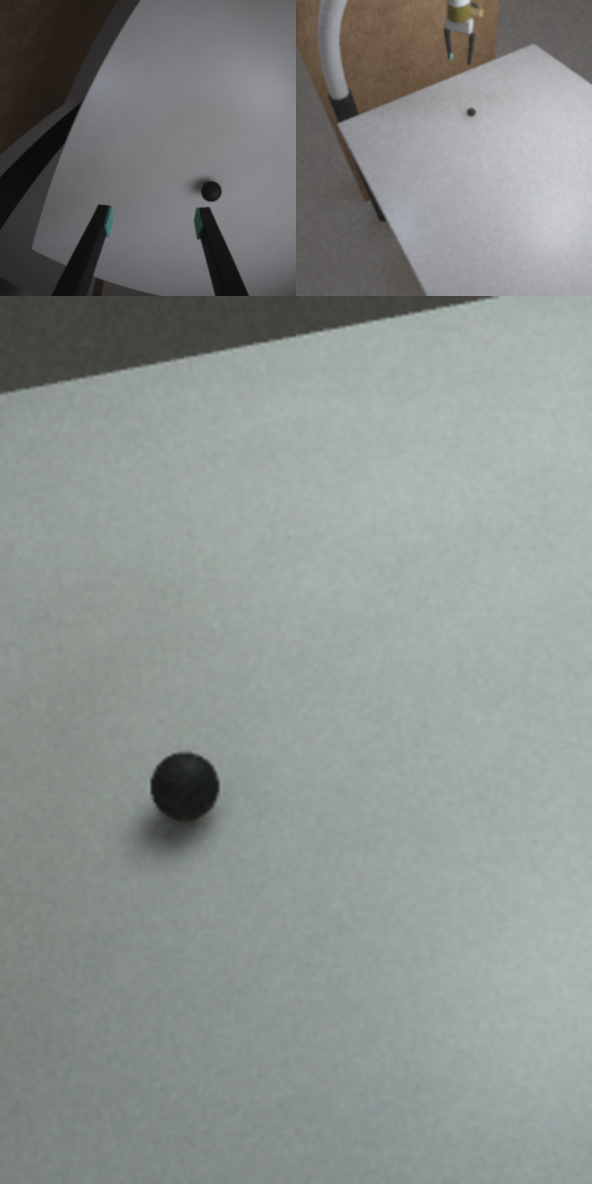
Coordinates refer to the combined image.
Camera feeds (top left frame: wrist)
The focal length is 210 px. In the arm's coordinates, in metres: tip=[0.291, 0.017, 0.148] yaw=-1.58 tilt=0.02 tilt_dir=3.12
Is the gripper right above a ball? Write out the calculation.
Ball: at (211, 191)
Where the gripper would land: (155, 133)
Gap right in the picture ≈ 0.085 m
Gap up in the picture ≈ -0.077 m
Picture right, in the arm's axes = (cos(yaw), sin(yaw)) = (cos(-1.58), sin(-1.58)) = (-0.009, -1.000)
Picture up, in the arm's axes = (-sin(yaw), cos(yaw)) = (1.000, -0.009)
Move = gap right × picture right + gap up × picture up = 0.085 × (-0.009, -1.000) + (-0.077) × (1.000, -0.009) = (-0.078, -0.084) m
Goal = tip + move = (0.291, 0.017) + (-0.078, -0.084) = (0.213, -0.067) m
Distance to move = √((-0.078)² + (-0.084)²) = 0.115 m
Lined up (within 0.02 m)? 0.115 ≥ 0.02, so no
